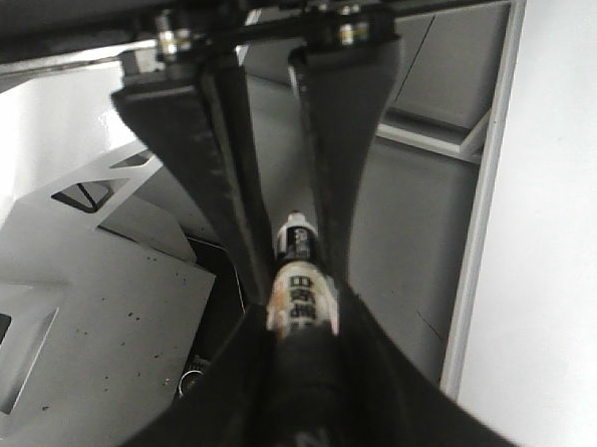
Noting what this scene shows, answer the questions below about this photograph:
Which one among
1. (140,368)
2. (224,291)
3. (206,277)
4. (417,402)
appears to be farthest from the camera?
(224,291)

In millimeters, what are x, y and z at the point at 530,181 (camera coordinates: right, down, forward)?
(199, -36, 426)

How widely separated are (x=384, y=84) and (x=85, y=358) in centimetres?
56.6

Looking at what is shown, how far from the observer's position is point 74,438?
60.4cm

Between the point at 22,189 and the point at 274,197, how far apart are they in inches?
30.34

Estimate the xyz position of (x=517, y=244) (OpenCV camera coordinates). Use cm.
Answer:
(18.0, 1.7, 41.1)

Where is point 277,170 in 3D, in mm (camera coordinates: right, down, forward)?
(-52, -129, 1206)

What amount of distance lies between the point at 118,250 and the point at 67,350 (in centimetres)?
12.2

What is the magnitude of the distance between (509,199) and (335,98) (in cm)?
36.1

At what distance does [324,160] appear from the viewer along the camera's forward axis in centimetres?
13.3

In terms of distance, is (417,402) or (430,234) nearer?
(417,402)

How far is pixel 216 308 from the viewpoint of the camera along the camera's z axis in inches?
37.37

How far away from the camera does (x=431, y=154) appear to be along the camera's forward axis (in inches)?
48.60

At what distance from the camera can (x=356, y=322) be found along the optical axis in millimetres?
99

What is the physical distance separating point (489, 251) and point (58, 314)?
1.401 ft

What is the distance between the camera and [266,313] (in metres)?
0.110

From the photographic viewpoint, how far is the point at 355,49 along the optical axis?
115 millimetres

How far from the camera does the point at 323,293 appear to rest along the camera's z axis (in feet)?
0.409

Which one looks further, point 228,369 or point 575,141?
point 575,141

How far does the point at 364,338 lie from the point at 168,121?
7.3cm

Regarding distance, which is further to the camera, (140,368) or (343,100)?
(140,368)

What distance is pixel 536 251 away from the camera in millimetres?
394

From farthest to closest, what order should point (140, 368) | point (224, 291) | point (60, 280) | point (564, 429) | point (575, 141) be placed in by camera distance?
point (224, 291) → point (140, 368) → point (60, 280) → point (575, 141) → point (564, 429)
